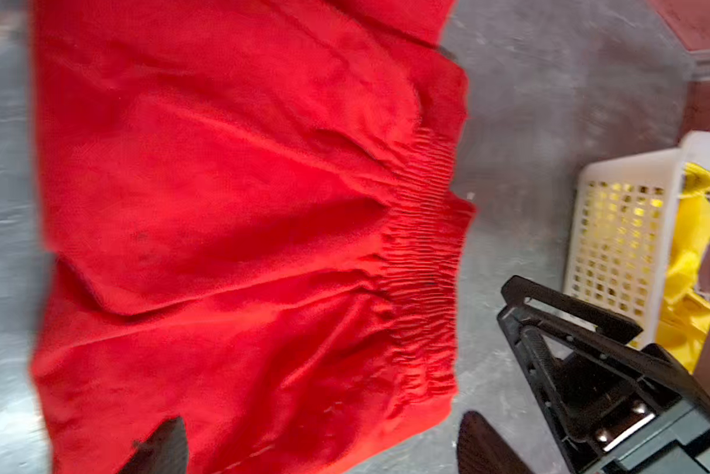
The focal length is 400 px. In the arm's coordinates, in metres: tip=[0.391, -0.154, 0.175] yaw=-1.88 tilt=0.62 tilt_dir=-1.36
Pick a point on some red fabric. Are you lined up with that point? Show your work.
Red fabric: at (250, 94)
Spot straight below the gripper: (189, 287)
Offset right in the image ~ 0.037 m
Offset up in the image ~ 0.086 m
Image right, in the arm's axes = (cos(yaw), sin(yaw)) = (cos(-1.88), sin(-1.88)) = (-0.304, -0.953)
Image up, in the arm's axes = (-sin(yaw), cos(yaw)) = (0.953, -0.304)
Move = offset right * image right + offset up * image up = 0.037 * (-0.304, -0.953) + 0.086 * (0.953, -0.304) = (0.071, -0.061) m
Goal = tip + move = (0.391, -0.154) + (0.071, -0.061) = (0.462, -0.215) m
Distance to move = sqrt(0.071**2 + (-0.061)**2) = 0.094 m
Lined up (within 0.02 m)? 0.094 >= 0.02, so no
